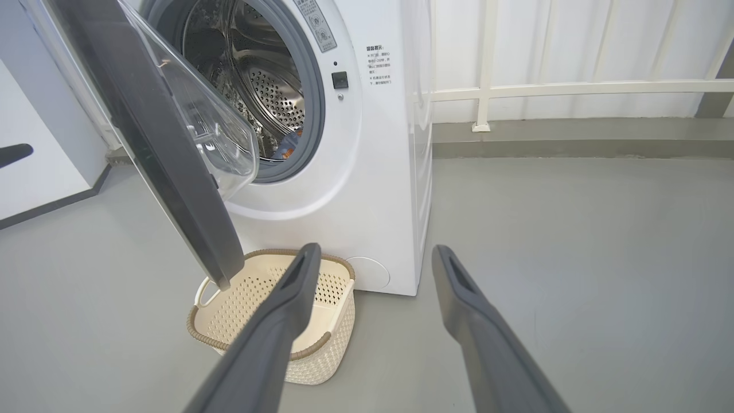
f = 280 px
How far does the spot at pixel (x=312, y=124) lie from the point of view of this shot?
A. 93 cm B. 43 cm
B. 43 cm
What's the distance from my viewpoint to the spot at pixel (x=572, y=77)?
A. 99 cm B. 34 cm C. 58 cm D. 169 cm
A. 99 cm
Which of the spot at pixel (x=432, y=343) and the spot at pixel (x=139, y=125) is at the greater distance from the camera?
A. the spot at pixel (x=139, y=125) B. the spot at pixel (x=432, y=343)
B. the spot at pixel (x=432, y=343)
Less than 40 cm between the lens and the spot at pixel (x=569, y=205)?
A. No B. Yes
A. No
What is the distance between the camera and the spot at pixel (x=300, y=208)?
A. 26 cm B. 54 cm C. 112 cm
B. 54 cm
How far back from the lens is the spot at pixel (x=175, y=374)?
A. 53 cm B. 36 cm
A. 53 cm
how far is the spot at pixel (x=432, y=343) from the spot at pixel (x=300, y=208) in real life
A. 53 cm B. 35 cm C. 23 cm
B. 35 cm
